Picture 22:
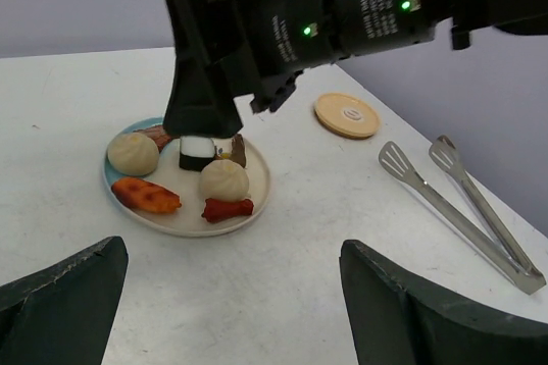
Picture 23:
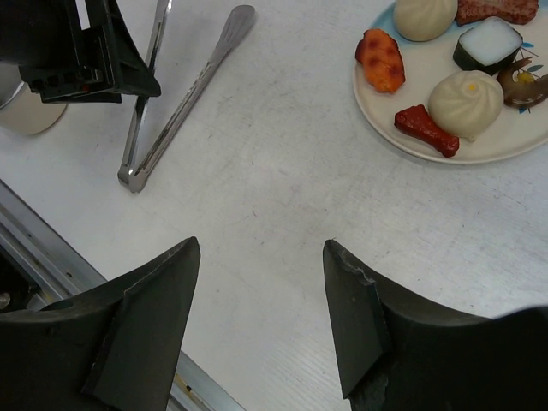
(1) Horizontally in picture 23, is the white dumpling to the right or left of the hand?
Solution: right
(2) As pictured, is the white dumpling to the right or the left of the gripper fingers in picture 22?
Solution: left
